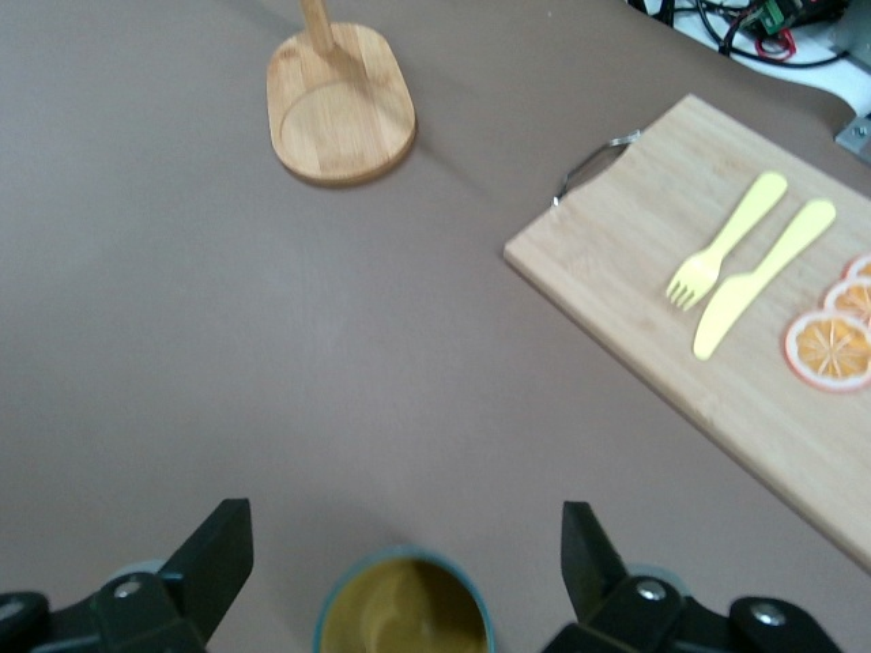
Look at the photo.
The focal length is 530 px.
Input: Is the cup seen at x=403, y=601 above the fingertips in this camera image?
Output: no
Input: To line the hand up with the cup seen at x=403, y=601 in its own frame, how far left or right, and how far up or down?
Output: 0.4 inches to the left; 3.7 inches down
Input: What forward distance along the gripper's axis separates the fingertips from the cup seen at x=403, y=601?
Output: 4.4 inches
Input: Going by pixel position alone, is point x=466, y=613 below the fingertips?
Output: yes
